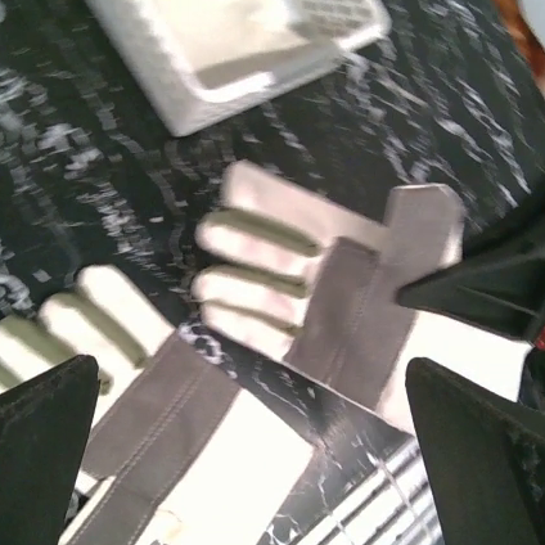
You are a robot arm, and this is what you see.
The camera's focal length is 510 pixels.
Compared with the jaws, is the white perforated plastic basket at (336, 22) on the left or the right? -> Right
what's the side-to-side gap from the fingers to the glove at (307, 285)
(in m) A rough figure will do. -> Right 0.04 meters
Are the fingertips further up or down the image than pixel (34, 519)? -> Up
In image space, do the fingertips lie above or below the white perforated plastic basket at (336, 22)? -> Below
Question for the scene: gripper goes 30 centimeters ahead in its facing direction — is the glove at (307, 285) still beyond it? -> No
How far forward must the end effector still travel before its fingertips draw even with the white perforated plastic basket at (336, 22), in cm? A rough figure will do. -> 44 centimeters
